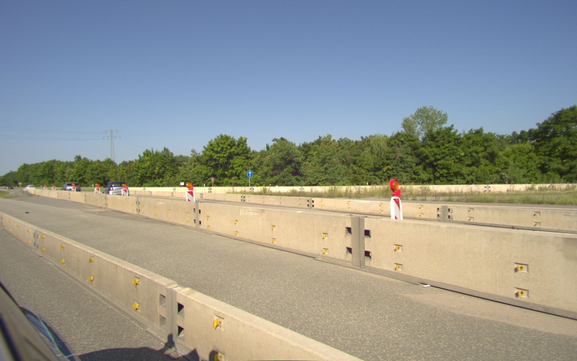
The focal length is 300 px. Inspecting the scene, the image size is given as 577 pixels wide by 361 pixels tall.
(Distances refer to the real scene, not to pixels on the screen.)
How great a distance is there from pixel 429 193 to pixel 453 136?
2101cm

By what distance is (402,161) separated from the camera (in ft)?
129

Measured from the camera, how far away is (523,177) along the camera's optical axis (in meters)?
37.5

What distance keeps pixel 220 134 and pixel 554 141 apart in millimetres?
47555

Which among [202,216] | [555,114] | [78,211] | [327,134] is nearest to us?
[202,216]

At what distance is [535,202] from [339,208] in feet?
34.0

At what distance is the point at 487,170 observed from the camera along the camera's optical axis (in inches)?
1518

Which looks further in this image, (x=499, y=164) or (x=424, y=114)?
(x=424, y=114)

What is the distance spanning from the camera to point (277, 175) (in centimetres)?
4842

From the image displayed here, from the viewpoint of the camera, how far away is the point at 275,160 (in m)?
42.4

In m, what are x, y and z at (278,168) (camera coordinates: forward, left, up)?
(45.61, 0.88, 1.70)

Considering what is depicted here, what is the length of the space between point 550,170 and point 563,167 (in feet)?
4.63

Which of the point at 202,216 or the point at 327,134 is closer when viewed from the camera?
the point at 202,216

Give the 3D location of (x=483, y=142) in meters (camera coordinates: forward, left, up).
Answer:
(41.65, -27.67, 5.03)

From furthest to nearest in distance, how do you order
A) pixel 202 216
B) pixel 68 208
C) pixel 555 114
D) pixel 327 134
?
pixel 327 134 → pixel 555 114 → pixel 68 208 → pixel 202 216

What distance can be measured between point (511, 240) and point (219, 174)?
1864 inches

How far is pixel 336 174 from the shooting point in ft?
133

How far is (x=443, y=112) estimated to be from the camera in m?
44.9

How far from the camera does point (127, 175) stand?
216 feet

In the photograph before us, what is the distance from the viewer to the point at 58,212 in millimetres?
16735

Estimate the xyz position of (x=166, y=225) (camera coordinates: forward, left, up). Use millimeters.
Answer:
(10719, 4206, -1599)

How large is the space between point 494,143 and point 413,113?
11475 mm
